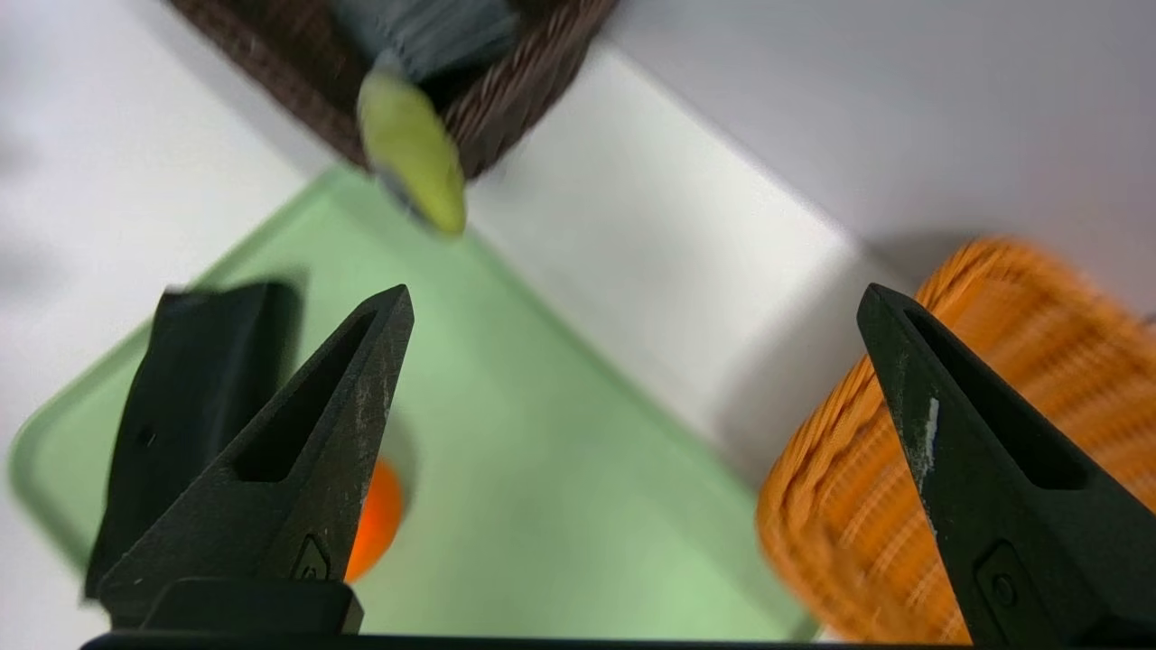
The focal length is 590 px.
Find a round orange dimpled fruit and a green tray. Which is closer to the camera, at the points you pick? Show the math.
Round orange dimpled fruit: pixel (383, 506), depth ≈ 26.8 cm
Green tray: pixel (575, 535), depth ≈ 31.5 cm
Compare the depths: 26.8 < 31.5
Answer: round orange dimpled fruit
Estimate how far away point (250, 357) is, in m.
0.298
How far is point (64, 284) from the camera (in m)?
0.348
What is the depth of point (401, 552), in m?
0.310
